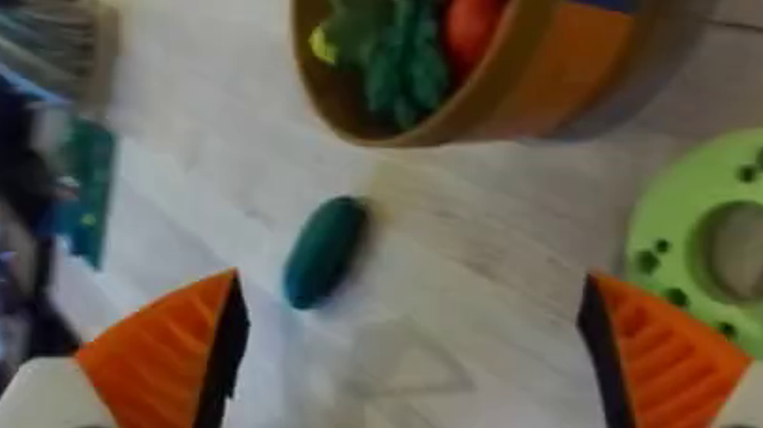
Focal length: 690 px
Can I get the width of the small dark-green vegetable at (x=324, y=248)? Report lengths in mm.
About 41 mm
I need the length of the small dark-green vegetable at (x=324, y=248). Report lengths in mm.
About 81 mm
Compare the small dark-green vegetable at (x=324, y=248) with the bucket at (x=583, y=49): which one is closer to the camera?
The bucket
Kindly provide the distance between the bucket at (x=583, y=49) and the small dark-green vegetable at (x=324, y=248). Report lengths in mm.
About 218 mm
